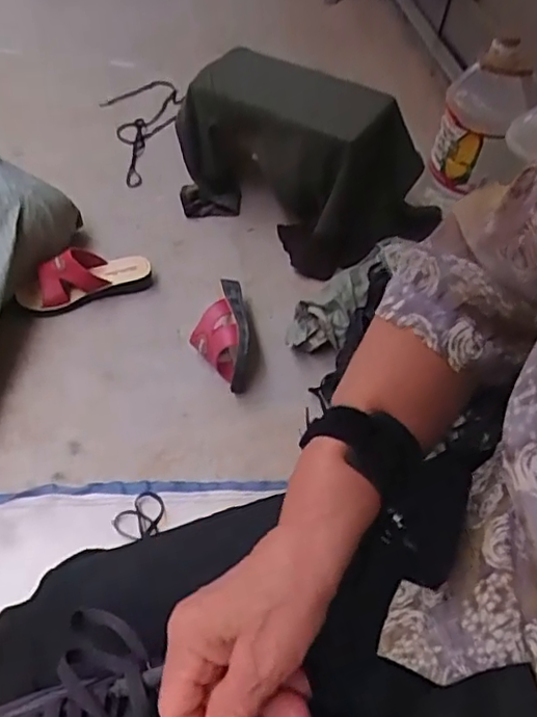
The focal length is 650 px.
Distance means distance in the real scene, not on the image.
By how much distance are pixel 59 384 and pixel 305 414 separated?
0.395m

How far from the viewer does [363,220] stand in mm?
1247

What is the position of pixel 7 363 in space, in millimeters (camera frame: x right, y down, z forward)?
(-418, 8, 1037)

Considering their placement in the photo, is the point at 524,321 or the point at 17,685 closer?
the point at 524,321

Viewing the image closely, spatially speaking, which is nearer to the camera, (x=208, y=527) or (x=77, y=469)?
(x=208, y=527)

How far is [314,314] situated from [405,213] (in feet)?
1.278

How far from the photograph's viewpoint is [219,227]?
4.410ft

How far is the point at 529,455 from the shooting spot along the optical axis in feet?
0.908

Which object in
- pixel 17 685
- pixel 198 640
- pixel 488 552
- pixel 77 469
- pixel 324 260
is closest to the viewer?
pixel 198 640

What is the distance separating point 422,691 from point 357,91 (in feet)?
3.845

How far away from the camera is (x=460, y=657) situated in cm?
32.7

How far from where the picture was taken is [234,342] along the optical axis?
1021mm

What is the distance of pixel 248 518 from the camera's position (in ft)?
1.592

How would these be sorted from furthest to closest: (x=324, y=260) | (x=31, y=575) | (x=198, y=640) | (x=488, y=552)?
1. (x=324, y=260)
2. (x=31, y=575)
3. (x=488, y=552)
4. (x=198, y=640)

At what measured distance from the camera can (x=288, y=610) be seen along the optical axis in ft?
0.963

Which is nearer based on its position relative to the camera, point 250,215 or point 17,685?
point 17,685

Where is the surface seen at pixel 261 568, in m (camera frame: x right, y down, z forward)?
(-0.003, 0.100, 0.306)

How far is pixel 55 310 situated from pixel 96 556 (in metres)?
0.738

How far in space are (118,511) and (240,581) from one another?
0.616 meters

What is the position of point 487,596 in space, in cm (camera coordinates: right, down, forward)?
(11.1, 12.1, 32.4)

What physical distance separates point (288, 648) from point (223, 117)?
1.173m

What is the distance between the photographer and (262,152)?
1.388 meters

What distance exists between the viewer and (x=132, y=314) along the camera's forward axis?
3.778 ft
